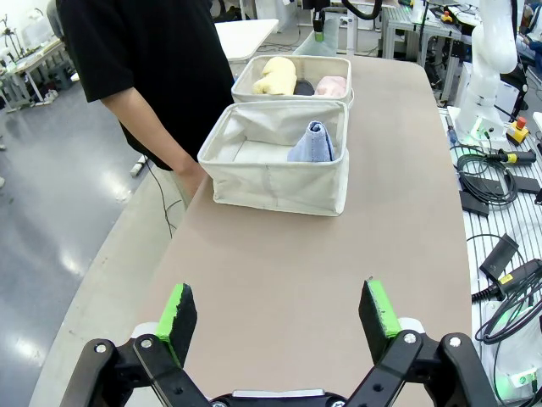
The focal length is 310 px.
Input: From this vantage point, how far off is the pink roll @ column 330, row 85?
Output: 29.7 in.
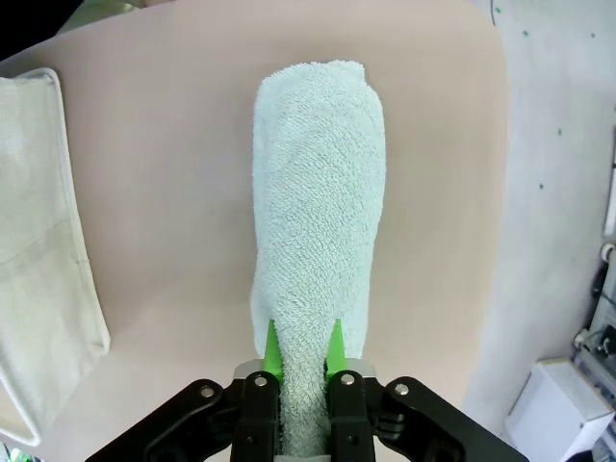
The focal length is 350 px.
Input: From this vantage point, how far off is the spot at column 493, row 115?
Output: 9.5 in.
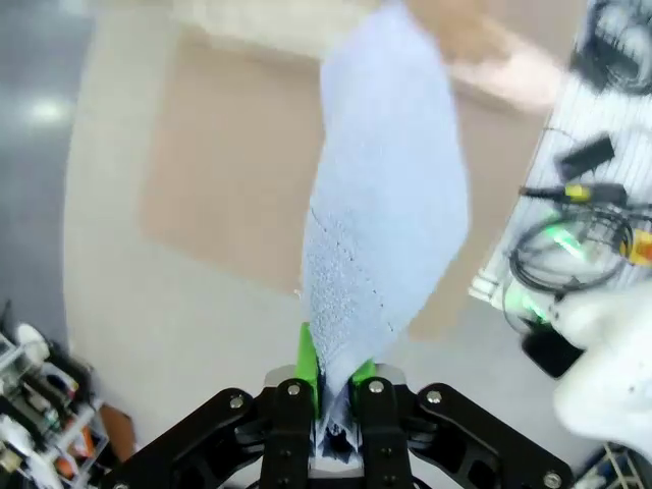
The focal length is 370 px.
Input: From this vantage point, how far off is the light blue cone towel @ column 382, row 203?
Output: 6.0 in.
